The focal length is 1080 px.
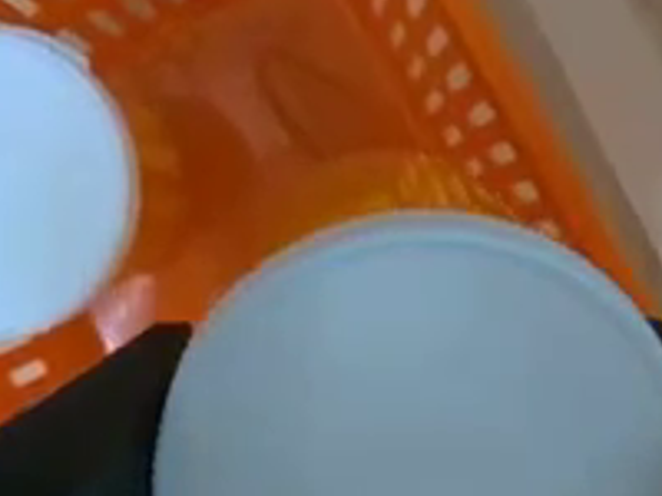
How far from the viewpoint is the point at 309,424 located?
0.290 feet

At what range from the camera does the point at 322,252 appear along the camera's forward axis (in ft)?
0.28

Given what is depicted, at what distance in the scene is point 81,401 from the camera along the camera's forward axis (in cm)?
8.6

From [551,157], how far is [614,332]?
0.226 ft

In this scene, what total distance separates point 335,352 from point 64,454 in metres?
0.02

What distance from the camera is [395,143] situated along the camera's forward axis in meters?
0.21

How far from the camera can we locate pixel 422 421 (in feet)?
0.29

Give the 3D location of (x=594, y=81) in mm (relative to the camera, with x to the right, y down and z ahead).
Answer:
(51, -33, 209)

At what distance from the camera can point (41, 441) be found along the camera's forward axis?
0.258 ft

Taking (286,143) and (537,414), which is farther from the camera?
(286,143)

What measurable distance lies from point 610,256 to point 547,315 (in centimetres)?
7.0

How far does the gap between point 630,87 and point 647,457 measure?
0.13 m

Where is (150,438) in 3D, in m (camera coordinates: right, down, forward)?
(-0.015, 0.015, 0.087)

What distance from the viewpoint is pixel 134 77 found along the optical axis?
0.702 ft

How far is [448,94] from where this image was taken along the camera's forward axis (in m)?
0.18

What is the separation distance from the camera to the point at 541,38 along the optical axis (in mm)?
209

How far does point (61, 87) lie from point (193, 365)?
0.243 ft

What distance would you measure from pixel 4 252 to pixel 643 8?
5.11 inches

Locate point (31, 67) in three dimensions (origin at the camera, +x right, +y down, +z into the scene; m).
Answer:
(-0.042, -0.025, 0.149)
